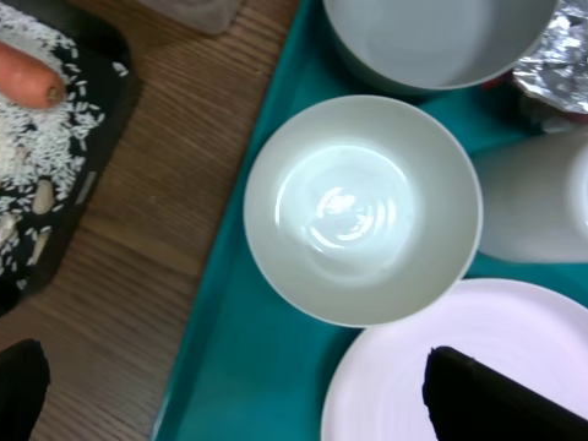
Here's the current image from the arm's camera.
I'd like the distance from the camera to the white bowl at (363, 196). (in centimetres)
24.2 cm
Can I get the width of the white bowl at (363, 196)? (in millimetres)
119 mm
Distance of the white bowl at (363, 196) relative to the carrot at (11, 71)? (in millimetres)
224 mm
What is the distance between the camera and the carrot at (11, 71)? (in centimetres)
23.6 cm
